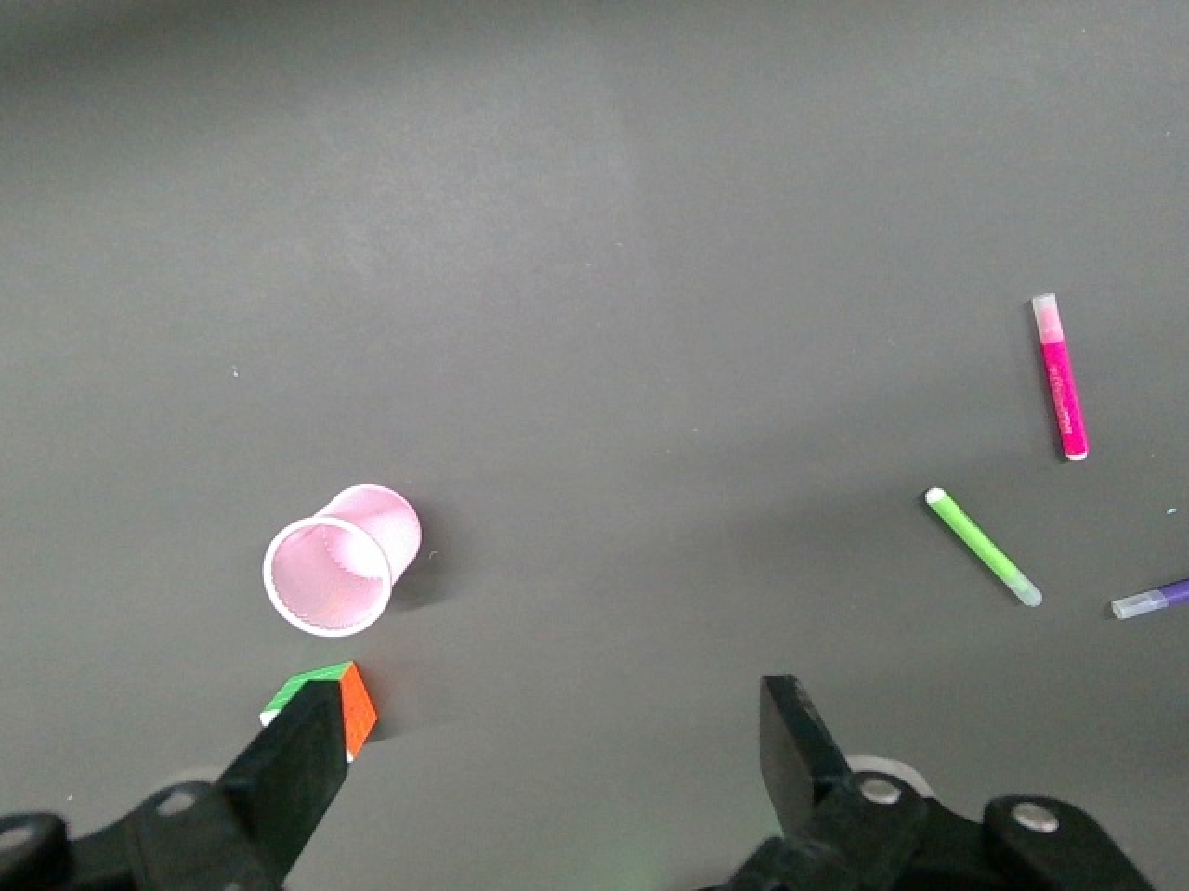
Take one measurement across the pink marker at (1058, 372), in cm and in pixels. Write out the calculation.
Real span ≈ 13.0 cm
Endpoints: (1043, 295), (1077, 459)
Span in the image = √((1077 - 1043)² + (459 - 295)²) = 167 px
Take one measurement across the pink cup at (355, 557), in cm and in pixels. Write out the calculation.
Real span ≈ 12.5 cm
Endpoints: (277, 607), (417, 519)
Span in the image = √((417 - 277)² + (607 - 519)²) = 165 px
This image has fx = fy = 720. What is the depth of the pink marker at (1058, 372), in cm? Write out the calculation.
Distance = focal length × real span / span in the image = 720 × 13.0 / 167 = 56.0 cm
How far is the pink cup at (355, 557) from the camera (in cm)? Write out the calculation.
Distance = focal length × real span / span in the image = 720 × 12.5 / 165 = 54.5 cm
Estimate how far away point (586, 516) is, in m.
0.588
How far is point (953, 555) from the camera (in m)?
0.584
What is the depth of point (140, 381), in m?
0.574
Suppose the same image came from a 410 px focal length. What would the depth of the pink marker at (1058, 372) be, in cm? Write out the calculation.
Distance = focal length × real span / span in the image = 410 × 13.0 / 167 = 31.9 cm
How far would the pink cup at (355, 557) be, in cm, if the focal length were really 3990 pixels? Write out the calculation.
Distance = focal length × real span / span in the image = 3990 × 12.5 / 165 = 302.3 cm
